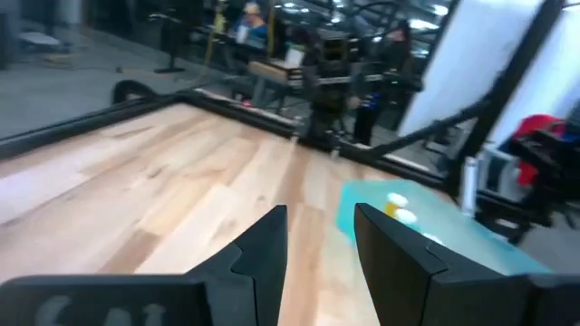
**What is the distance between the camera and pixel 150,261?**
About 29.0 cm

**Say which is more distant from the camera: pixel 18,58 or pixel 441,44.**
Pixel 441,44

**When you look at this photo, can you tell me which of the two, pixel 130,46 or pixel 289,268, is positioned farther away from the camera that took it?**
Pixel 130,46

**How far does pixel 217,241 lie from the point of view of this shot?**
About 34.5 cm

**What is the depth value of pixel 455,249?**
About 48.1 cm

**How far do you reckon pixel 441,44 is from pixel 455,249?**
About 425.3 cm

**What is the true 3D distance from pixel 130,46 to pixel 217,241?**
About 501.9 cm

